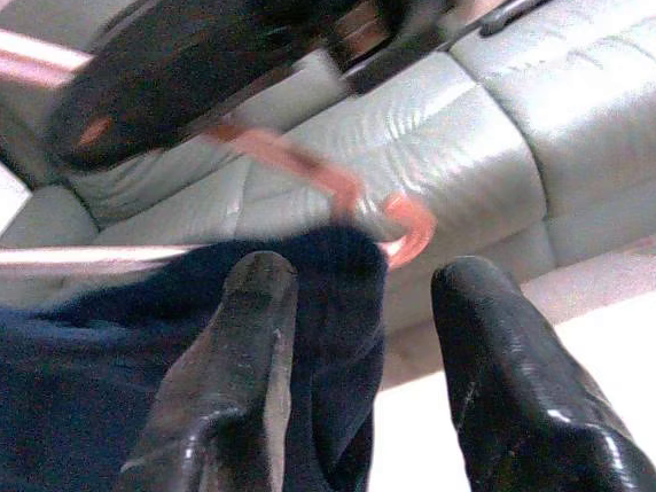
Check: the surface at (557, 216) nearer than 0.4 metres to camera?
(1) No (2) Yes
(1) No

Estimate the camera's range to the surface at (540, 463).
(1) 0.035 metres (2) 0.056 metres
(2) 0.056 metres

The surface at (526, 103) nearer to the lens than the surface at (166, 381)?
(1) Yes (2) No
(2) No

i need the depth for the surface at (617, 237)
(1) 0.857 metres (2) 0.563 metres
(1) 0.857 metres

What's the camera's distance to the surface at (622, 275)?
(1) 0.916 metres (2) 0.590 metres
(1) 0.916 metres

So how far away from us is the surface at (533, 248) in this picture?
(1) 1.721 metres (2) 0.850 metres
(2) 0.850 metres

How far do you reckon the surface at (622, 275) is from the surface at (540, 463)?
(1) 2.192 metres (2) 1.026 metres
(2) 1.026 metres

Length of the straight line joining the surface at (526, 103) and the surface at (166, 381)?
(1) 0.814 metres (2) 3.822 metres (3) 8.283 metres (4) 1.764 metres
(1) 0.814 metres

